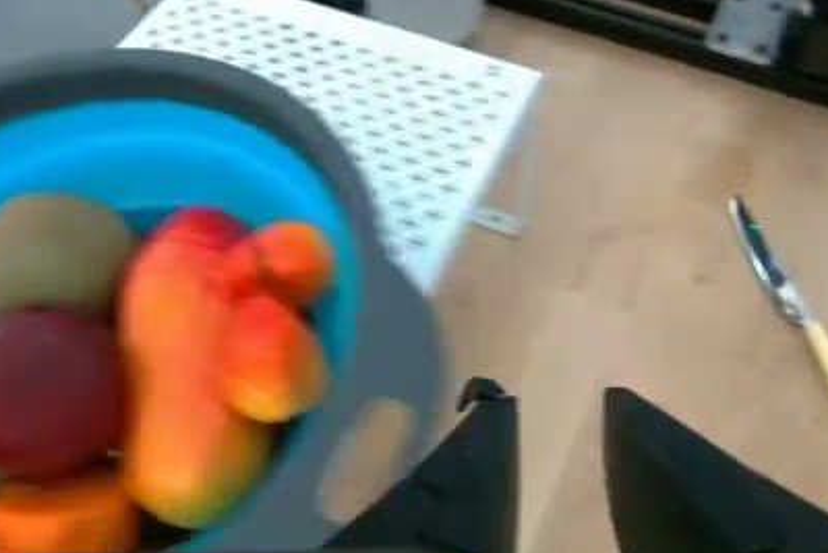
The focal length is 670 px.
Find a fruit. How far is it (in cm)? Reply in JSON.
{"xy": [98, 382], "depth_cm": 18.5}
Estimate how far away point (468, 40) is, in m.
0.558
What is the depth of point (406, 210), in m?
0.304
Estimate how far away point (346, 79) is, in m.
0.345
